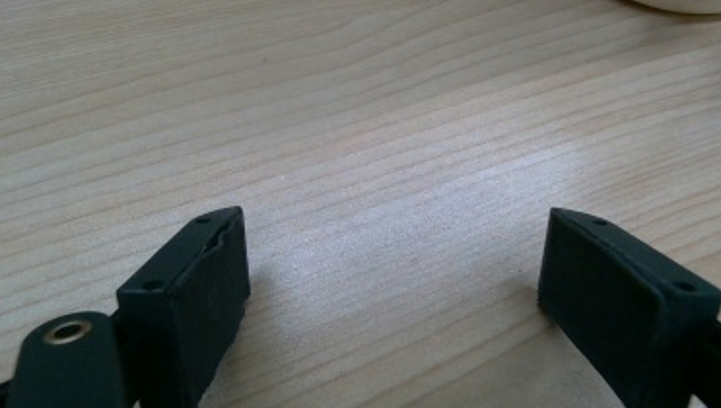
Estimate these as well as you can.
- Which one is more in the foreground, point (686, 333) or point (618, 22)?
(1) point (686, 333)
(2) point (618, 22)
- (1) point (686, 333)
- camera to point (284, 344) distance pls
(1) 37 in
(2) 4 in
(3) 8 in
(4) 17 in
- (2) 4 in
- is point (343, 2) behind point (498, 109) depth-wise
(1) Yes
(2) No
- (1) Yes
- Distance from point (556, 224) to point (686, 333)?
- 1 in
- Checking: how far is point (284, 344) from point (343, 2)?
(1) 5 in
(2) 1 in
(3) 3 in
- (1) 5 in
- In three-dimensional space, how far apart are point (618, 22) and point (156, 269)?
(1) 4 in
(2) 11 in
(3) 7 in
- (3) 7 in
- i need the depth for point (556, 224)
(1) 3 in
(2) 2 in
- (1) 3 in
